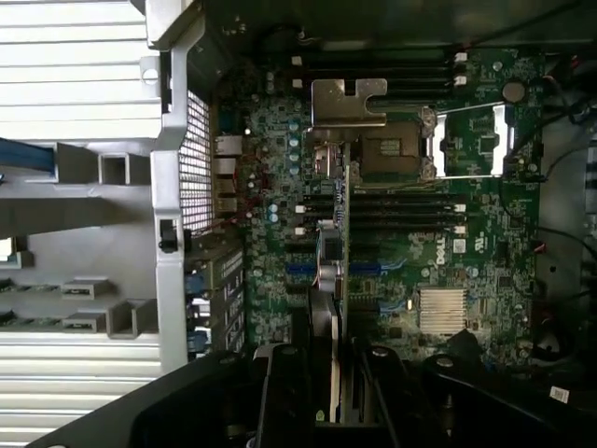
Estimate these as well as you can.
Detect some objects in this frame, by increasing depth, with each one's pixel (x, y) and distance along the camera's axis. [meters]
- green computer motherboard: [492, 261]; 0.351 m
- silver heatsink: [442, 311]; 0.355 m

